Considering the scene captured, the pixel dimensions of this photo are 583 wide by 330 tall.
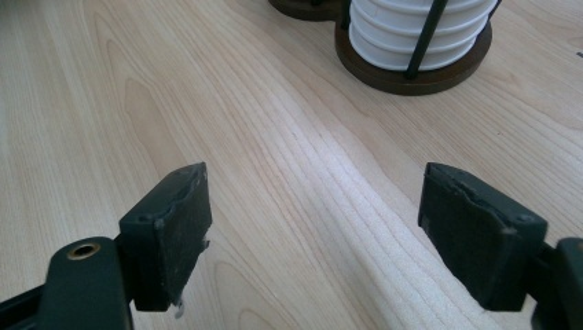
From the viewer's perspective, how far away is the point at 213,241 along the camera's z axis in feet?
0.58

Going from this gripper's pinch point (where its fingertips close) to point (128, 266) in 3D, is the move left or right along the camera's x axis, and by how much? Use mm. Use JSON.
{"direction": "left", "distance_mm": 45}

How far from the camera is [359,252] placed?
0.536 ft

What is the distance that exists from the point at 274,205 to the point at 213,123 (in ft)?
0.26

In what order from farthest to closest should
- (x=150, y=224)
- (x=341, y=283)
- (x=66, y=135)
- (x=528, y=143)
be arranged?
(x=66, y=135) > (x=528, y=143) > (x=341, y=283) > (x=150, y=224)

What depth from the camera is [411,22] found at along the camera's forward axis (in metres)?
0.17

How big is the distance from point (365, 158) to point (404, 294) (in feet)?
0.26

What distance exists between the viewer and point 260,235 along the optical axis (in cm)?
17.4

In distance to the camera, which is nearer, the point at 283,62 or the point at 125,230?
the point at 125,230

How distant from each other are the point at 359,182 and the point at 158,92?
0.17 metres

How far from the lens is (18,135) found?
0.23 metres

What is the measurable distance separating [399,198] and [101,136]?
21.5 cm

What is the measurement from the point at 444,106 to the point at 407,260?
0.10 meters

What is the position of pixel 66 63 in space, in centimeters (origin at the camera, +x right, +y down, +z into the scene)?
(-20.1, -9.0, 26.5)

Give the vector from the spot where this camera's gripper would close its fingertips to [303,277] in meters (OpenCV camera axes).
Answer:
(-0.002, 0.054, 0.049)

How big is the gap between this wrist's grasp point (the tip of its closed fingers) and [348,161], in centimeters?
8.1

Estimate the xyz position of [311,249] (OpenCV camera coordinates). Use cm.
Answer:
(1.2, 4.8, 16.7)

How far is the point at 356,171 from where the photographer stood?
0.18 m

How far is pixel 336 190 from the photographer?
0.593 ft

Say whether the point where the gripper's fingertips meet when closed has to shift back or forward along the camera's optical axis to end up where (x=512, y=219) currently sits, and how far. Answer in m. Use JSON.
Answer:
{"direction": "back", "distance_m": 0.048}

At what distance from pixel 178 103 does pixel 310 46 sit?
11.2 centimetres

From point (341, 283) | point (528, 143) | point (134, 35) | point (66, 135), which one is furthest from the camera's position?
point (134, 35)

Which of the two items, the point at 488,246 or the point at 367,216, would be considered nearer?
the point at 488,246

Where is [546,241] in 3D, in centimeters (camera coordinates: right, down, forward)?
(13.2, 4.0, 15.3)

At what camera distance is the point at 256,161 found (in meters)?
0.20

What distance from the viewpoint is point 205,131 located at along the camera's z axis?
0.697 ft

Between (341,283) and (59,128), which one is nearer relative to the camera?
(341,283)
